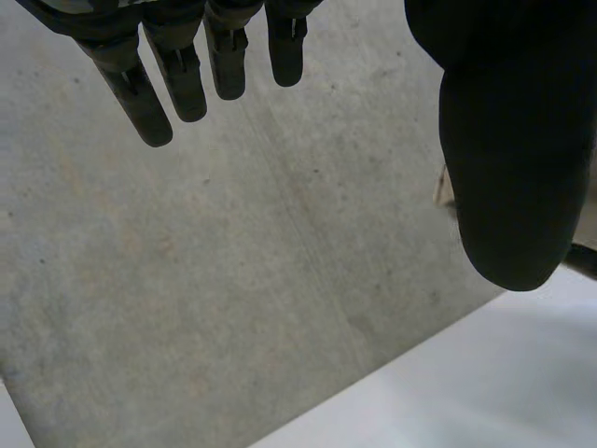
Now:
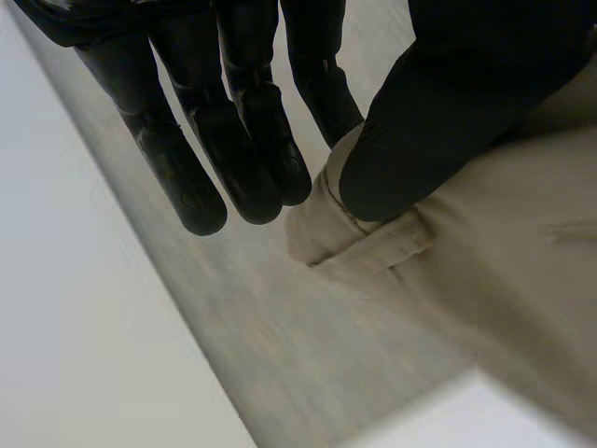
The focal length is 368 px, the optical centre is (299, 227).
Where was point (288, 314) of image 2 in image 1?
[125, 380]
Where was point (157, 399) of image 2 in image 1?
out of view
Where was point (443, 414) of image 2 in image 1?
out of view
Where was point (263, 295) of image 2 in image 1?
[102, 362]
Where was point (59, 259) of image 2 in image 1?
out of view
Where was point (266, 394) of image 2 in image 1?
out of view
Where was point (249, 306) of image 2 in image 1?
[86, 372]
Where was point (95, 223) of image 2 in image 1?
out of view
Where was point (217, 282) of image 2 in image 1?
[55, 346]
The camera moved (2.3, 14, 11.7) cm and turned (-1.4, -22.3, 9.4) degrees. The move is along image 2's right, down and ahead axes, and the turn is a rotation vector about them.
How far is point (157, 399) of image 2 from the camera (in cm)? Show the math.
In image 1: out of view, so can't triangulate
Estimated depth ≈ 57.7 cm
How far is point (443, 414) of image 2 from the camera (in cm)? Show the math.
In image 1: out of view, so can't triangulate
Estimated depth ≈ 49.8 cm
